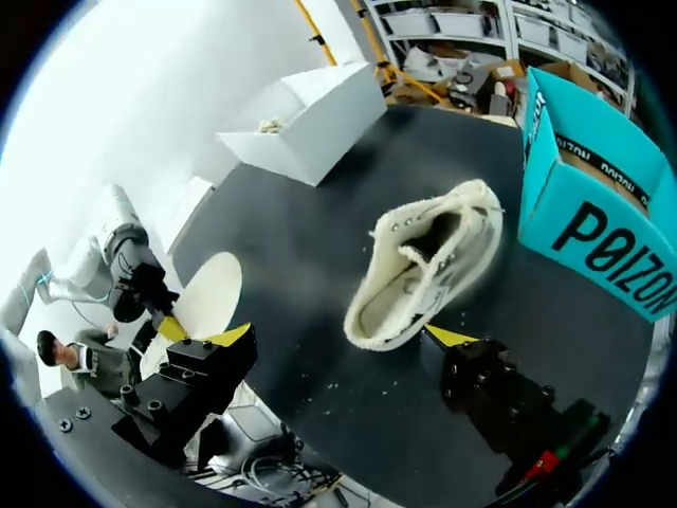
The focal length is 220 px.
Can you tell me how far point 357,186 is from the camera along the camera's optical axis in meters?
0.391

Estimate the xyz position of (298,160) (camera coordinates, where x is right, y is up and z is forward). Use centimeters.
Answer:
(-7.3, 16.4, 37.6)

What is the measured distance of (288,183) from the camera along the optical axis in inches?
18.74

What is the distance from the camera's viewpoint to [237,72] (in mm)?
1060

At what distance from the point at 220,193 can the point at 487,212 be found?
2.221 ft

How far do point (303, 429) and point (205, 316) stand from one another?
0.203 m

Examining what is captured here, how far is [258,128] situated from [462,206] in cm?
66.2

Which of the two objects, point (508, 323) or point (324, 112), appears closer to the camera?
point (508, 323)

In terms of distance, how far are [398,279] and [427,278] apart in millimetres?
94

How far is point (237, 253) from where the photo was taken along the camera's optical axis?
1.447ft

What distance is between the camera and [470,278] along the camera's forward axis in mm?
228

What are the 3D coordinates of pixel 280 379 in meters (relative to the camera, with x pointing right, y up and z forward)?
(-0.086, -0.189, 0.283)

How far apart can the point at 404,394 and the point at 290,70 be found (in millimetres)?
2041

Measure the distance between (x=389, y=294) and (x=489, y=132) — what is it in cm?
38.6

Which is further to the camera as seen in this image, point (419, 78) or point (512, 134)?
point (419, 78)

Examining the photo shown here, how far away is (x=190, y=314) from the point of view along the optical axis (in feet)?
0.694

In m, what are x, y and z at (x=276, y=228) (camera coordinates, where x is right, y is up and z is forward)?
(-0.122, 0.045, 0.423)

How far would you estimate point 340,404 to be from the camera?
240 millimetres

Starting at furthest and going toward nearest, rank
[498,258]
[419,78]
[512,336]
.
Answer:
[419,78] > [498,258] > [512,336]

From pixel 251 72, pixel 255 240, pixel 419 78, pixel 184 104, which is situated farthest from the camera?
pixel 419 78

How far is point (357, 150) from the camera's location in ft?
1.442

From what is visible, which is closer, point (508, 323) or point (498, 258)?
point (508, 323)

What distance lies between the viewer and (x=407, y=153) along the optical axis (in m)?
0.383
